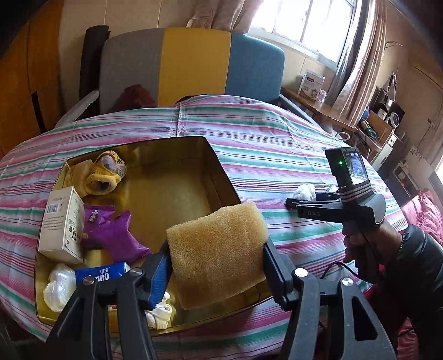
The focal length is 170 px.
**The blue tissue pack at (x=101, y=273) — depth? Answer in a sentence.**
Relative to the camera, the blue tissue pack at (x=101, y=273) sits at a depth of 14.1 centimeters.

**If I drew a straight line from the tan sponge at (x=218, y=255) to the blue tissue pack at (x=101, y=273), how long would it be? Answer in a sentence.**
The segment joining the tan sponge at (x=218, y=255) and the blue tissue pack at (x=101, y=273) has a length of 14.7 centimeters.

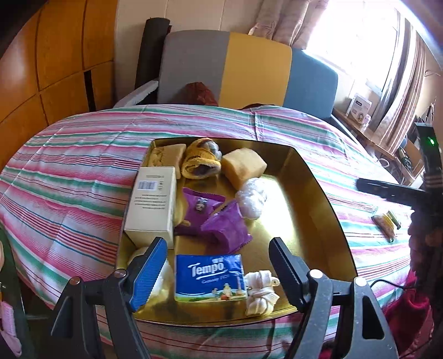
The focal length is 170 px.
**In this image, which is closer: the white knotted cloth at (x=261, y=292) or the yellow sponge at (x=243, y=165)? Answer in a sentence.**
Of the white knotted cloth at (x=261, y=292) and the yellow sponge at (x=243, y=165), the camera is closer to the white knotted cloth.

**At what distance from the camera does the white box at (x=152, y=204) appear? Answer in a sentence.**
The distance between the lens and the white box at (x=152, y=204) is 18.1 centimeters.

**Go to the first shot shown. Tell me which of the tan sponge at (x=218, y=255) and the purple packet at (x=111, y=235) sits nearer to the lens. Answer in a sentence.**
The nearer to the camera, of the tan sponge at (x=218, y=255) and the purple packet at (x=111, y=235), is the tan sponge.

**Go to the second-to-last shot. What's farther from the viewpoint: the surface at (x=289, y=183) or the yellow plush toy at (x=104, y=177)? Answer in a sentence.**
Ranking the surface at (x=289, y=183) and the yellow plush toy at (x=104, y=177) by depth, the farther comes out as the surface at (x=289, y=183).

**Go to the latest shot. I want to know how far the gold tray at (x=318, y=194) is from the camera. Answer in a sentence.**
From the lens, the gold tray at (x=318, y=194) is about 24.2 centimeters away.

